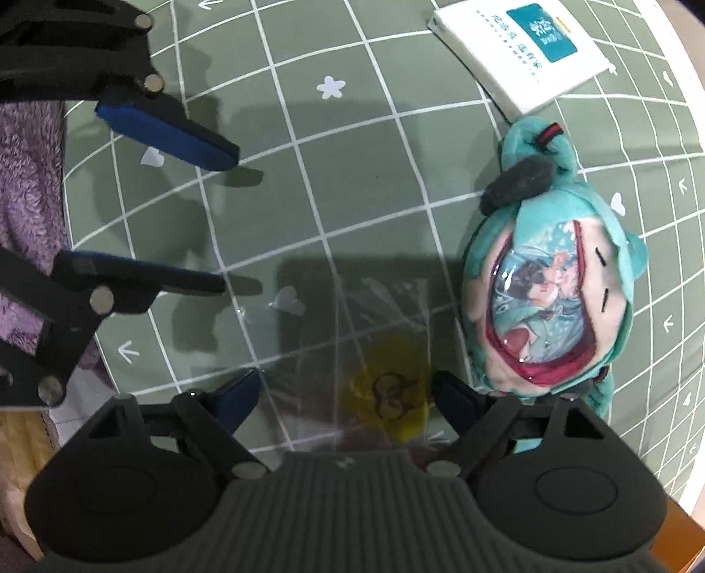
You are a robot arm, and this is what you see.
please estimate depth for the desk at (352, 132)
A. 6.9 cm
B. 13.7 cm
B

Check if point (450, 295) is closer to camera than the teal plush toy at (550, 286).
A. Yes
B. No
B

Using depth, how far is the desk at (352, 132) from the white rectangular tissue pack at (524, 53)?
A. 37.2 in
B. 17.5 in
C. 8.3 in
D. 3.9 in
D

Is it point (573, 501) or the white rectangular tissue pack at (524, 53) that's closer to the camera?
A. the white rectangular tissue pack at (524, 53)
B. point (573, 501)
B

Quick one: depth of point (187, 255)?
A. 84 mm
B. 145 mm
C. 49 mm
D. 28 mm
B

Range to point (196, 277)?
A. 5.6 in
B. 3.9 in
B

